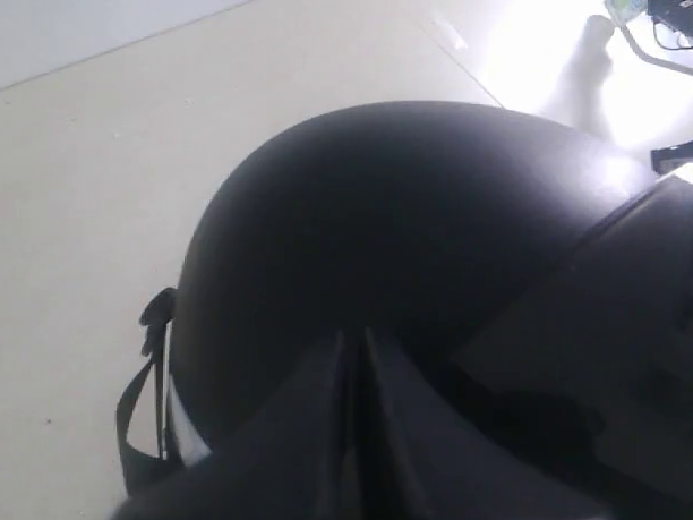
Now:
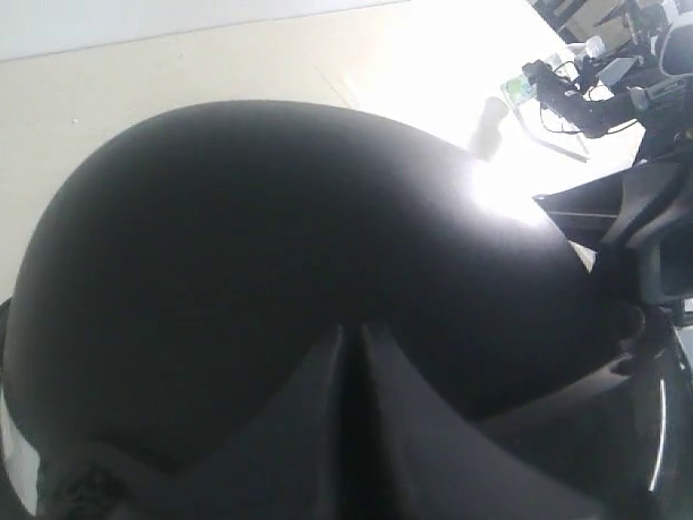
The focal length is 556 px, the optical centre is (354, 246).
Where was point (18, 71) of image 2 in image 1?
[144, 80]
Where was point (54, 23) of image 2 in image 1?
[167, 28]
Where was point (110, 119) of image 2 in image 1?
[226, 116]
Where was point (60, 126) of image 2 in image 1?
[185, 128]
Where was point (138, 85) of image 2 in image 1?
[246, 79]
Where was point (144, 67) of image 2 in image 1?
[249, 60]
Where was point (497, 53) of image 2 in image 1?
out of view
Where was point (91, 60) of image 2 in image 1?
[203, 60]
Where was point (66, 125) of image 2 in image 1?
[189, 126]
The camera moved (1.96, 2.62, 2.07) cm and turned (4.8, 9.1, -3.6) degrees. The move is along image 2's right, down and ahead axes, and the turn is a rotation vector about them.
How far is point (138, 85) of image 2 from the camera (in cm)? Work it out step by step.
Same point in image 1: (246, 79)
Lens distortion: small
With the camera's turn undone = (246, 79) rotated by (-4.8, -9.1, 3.6) degrees = (164, 113)
Parallax in y = 113 - 85 = 28 px
Pixels from centre = 113 - 246 = -133 px
Depth = (focal length * move down - pixels from centre * move ahead) / parallax = (556 * 2.62 - (-133) * 2.07) / 28 = (1456.72 - (-275.31)) / 28 = 1732.03 / 28 = 61.9 cm
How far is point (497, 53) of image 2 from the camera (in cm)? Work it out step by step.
Same point in image 1: out of view, so can't triangulate
Depth by eye ~ 129.4 cm
